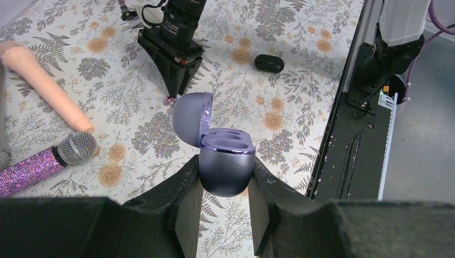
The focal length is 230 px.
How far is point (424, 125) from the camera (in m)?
0.52
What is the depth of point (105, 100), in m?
0.45
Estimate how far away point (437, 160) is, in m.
0.49
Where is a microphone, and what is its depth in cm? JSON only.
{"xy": [76, 149], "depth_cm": 36.6}
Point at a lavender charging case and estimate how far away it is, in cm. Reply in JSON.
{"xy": [228, 149], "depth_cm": 10.4}
